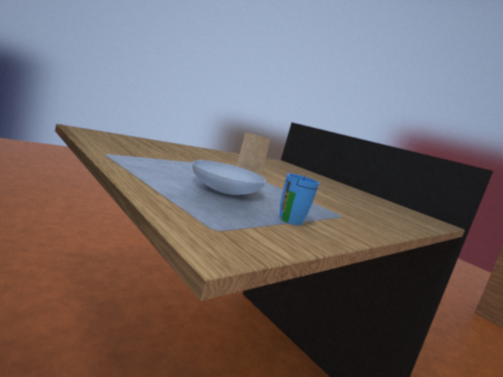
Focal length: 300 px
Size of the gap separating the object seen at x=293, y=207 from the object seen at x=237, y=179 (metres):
0.07
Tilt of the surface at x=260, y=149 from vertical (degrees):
30
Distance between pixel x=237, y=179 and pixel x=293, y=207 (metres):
0.25
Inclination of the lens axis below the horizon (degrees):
12
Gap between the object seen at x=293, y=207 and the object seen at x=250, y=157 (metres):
0.21
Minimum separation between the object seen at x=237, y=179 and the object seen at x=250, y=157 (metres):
0.03
